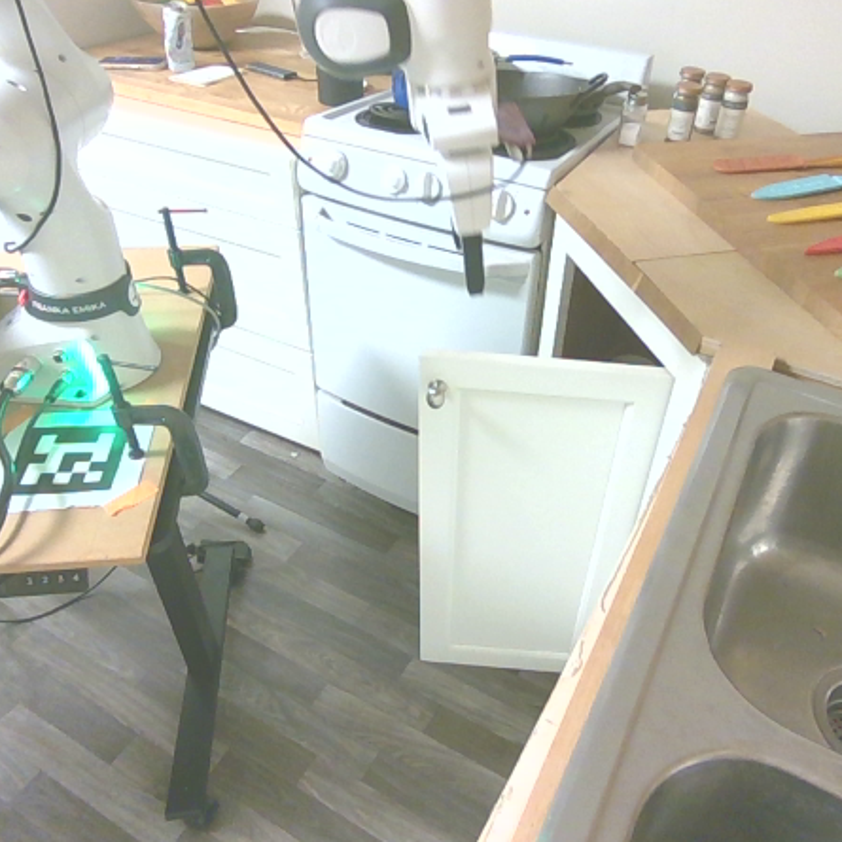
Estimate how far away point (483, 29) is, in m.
0.682
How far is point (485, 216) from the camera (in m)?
0.724
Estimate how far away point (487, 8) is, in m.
0.675
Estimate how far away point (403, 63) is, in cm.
69.8
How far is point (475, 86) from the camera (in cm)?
70.3
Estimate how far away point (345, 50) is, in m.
0.677
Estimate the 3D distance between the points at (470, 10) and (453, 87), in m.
0.067
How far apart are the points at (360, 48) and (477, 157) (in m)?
0.142
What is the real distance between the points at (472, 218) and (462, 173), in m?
0.046
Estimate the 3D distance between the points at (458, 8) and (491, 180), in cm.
14.9
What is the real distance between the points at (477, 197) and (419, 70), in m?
0.129
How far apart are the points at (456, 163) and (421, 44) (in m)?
0.110
